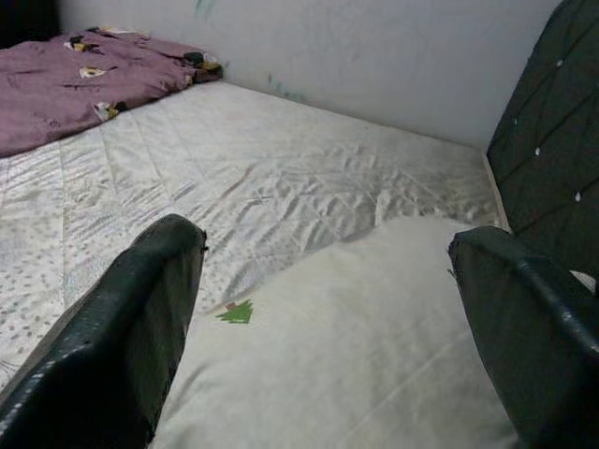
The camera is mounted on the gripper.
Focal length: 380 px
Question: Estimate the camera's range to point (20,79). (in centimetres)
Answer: 112.8cm.

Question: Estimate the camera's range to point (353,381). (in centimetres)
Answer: 32.6cm.

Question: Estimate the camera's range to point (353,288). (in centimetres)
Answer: 41.5cm.

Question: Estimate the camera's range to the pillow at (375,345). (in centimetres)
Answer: 35.4cm.

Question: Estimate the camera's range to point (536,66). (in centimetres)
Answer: 107.3cm.

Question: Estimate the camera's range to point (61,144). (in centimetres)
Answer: 90.1cm.

